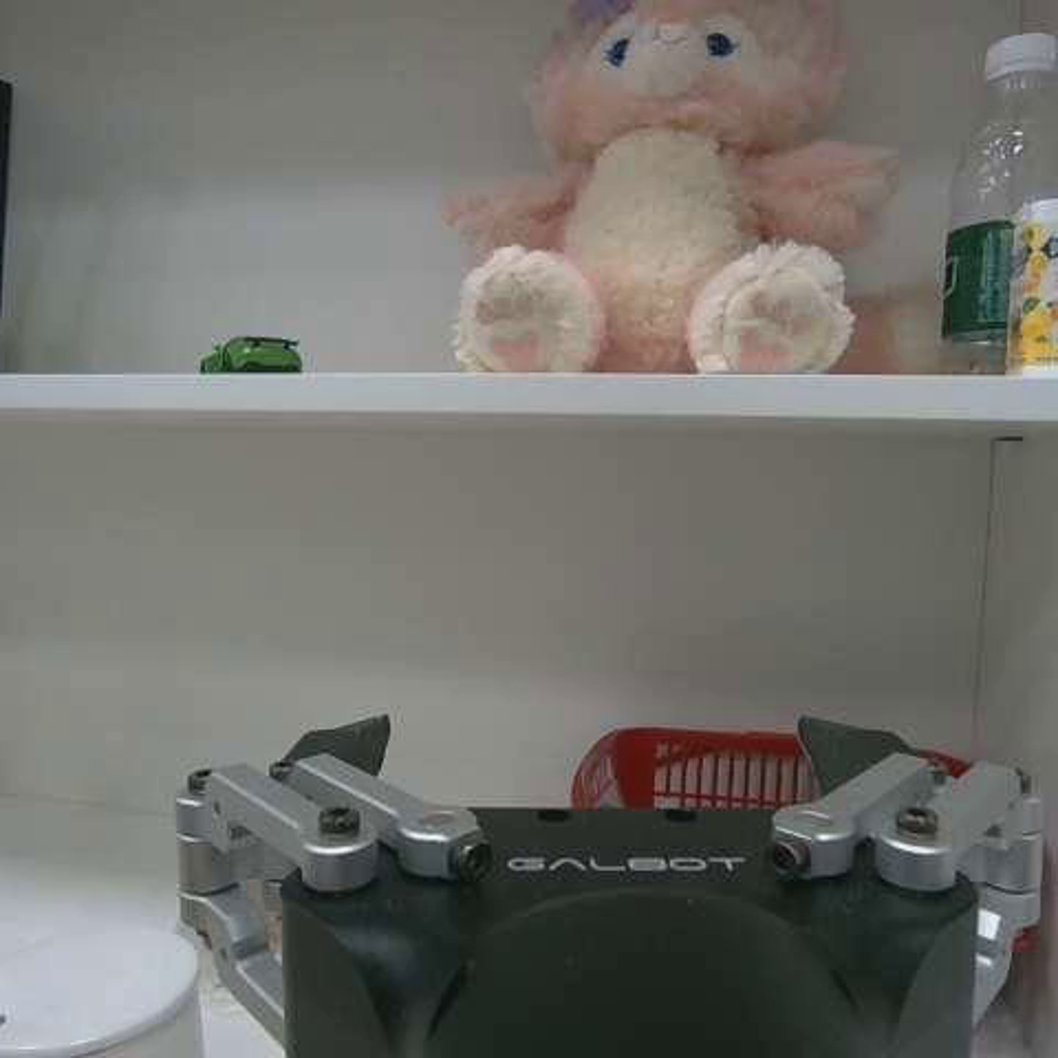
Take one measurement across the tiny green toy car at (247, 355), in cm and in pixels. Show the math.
True size ~ 4.8 cm
Edge pixels: (210, 355), (298, 355)
Size in pixels = 298 - 210 = 88 px
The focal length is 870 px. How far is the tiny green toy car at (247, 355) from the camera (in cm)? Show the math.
Depth = focal length * true size / size in pixels = 870 * 4.8 / 88 = 47.5 cm
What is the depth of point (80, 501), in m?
0.723
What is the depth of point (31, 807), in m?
0.733
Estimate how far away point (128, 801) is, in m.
0.736
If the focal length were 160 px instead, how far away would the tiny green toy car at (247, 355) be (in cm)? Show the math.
Depth = focal length * true size / size in pixels = 160 * 4.8 / 88 = 8.7 cm
